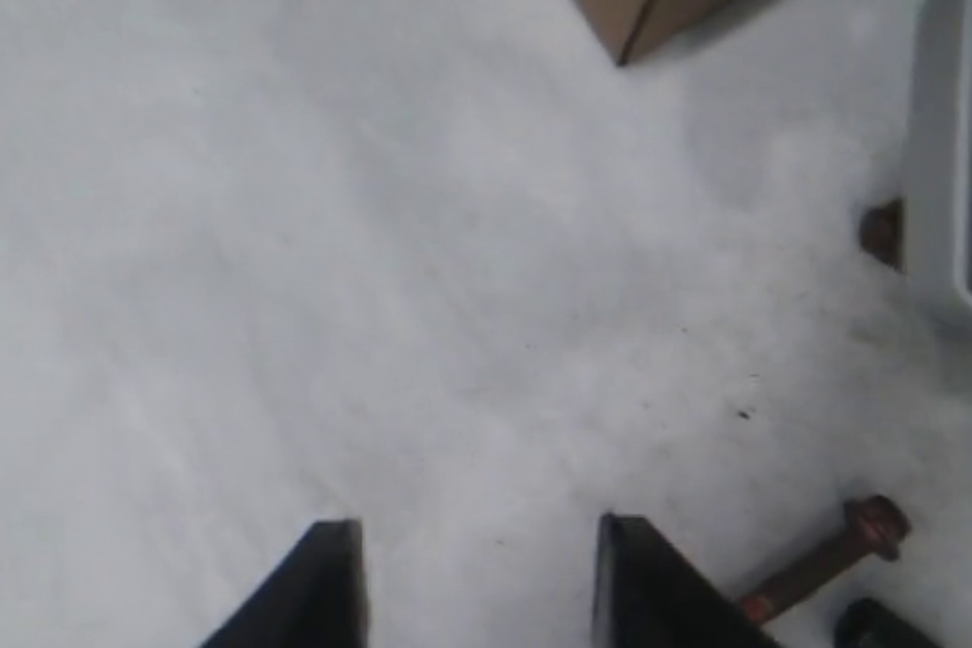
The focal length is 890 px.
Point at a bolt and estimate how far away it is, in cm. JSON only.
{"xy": [878, 527], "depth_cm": 25.1}
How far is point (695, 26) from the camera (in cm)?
28.7
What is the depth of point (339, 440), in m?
0.262
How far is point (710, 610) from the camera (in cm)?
8.9
